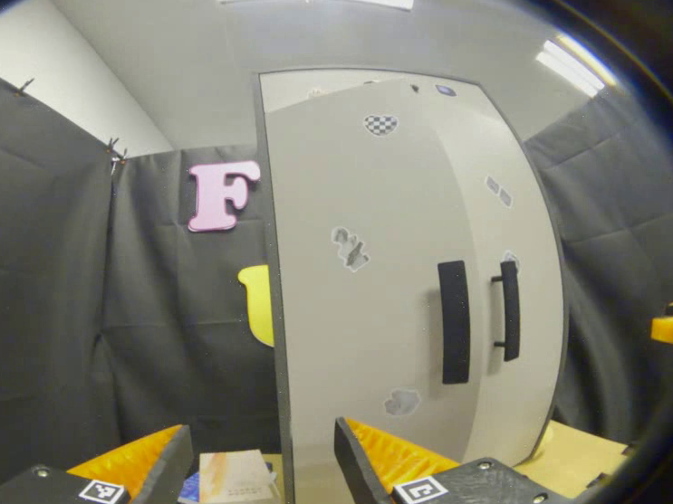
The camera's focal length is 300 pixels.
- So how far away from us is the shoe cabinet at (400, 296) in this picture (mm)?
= 353
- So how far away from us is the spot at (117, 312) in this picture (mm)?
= 801
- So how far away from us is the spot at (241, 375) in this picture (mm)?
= 899
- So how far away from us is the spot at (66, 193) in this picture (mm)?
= 689
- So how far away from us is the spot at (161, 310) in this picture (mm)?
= 878
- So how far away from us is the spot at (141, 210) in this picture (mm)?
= 985
